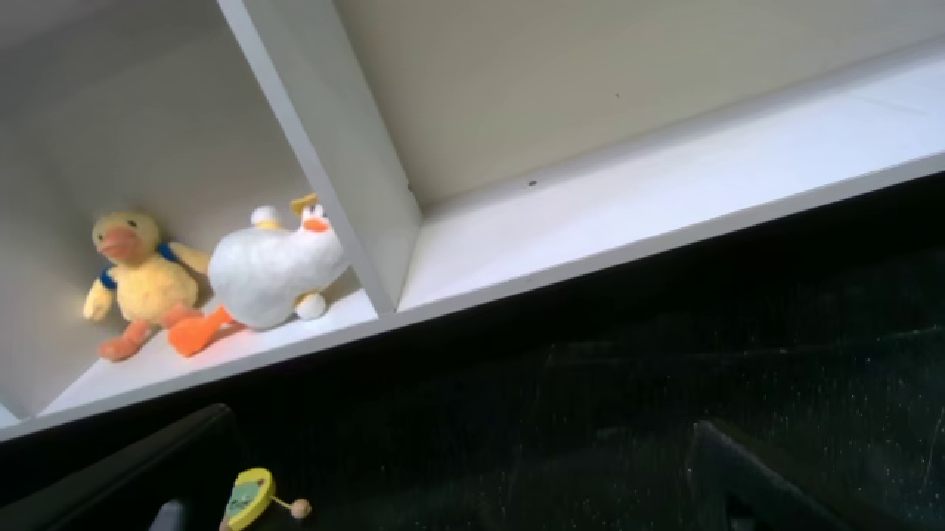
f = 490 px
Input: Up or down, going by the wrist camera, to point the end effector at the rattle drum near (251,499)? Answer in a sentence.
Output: In my own camera frame, to point at the rattle drum near (251,499) I have to go down.
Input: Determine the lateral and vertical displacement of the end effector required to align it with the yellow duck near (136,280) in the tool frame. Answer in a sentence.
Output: It's 29.9 centimetres to the left and 13.5 centimetres down in the gripper's frame.
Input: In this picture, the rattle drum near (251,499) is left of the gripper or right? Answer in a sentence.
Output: With respect to the fingers, the rattle drum near (251,499) is located on the left.
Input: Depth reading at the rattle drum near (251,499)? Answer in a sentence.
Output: The camera sees the rattle drum near (251,499) at a depth of 32.4 centimetres.
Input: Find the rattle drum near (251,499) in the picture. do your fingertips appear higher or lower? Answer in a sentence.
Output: The fingertips are higher in the picture.
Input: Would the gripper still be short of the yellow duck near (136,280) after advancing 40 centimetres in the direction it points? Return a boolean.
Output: false
